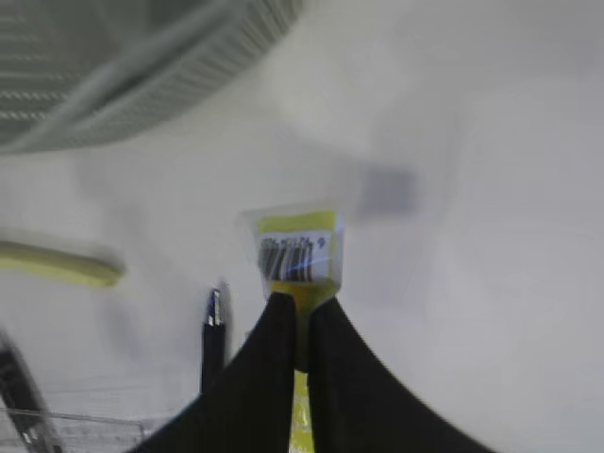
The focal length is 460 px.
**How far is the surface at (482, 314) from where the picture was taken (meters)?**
0.215 m

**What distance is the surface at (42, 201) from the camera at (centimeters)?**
24.8 cm

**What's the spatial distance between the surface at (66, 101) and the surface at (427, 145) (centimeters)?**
18.0 cm

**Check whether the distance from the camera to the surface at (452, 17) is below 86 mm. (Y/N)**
N

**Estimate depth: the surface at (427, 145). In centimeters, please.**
21.1 cm

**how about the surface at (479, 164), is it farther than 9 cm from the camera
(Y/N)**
Y

